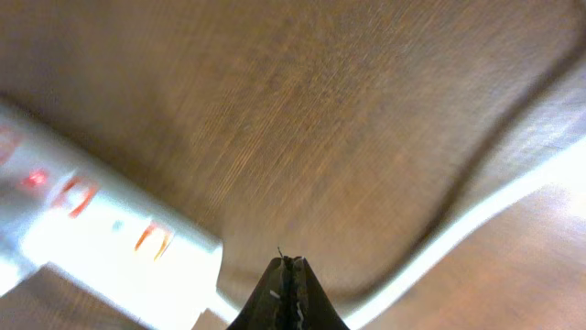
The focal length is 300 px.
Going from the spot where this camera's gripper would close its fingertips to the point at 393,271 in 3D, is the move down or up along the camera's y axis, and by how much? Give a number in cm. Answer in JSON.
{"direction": "down", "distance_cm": 3.4}

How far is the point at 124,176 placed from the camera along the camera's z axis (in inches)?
7.77

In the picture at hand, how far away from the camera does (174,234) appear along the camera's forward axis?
0.598 ft

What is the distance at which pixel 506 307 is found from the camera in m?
0.19

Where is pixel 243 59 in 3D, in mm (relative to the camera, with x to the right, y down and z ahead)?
(-26, -58, 164)

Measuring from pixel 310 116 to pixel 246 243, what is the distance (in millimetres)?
95

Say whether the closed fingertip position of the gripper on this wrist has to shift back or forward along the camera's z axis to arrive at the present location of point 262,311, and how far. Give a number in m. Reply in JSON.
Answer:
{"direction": "back", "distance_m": 0.034}

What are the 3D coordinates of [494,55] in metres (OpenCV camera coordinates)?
(0.101, -0.054, 0.146)

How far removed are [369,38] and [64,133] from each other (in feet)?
0.65

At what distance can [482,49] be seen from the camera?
0.479 ft

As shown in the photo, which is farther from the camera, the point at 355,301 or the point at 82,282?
the point at 82,282

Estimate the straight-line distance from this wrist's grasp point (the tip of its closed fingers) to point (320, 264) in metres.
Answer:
0.11

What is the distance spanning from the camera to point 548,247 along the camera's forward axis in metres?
0.17

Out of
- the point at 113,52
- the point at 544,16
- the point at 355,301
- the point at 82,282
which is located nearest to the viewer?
the point at 544,16

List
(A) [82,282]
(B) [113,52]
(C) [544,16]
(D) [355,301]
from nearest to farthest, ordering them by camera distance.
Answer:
(C) [544,16] → (B) [113,52] → (D) [355,301] → (A) [82,282]

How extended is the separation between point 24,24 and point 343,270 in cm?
24.8

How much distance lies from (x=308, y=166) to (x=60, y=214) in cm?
15.4

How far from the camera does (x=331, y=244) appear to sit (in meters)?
0.19

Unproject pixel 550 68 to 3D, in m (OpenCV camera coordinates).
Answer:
(0.128, -0.047, 0.144)

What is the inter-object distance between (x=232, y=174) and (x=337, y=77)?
8.5 centimetres

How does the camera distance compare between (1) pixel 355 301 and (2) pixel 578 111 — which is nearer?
(2) pixel 578 111

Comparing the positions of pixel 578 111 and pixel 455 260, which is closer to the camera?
pixel 578 111

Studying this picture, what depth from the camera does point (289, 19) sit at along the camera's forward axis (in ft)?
0.51

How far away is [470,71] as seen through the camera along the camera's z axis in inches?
5.89

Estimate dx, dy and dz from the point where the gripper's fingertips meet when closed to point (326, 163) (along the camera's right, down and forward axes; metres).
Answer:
(0.021, -0.035, 0.080)

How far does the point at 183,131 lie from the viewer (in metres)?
0.18

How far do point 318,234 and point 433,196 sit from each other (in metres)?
0.07
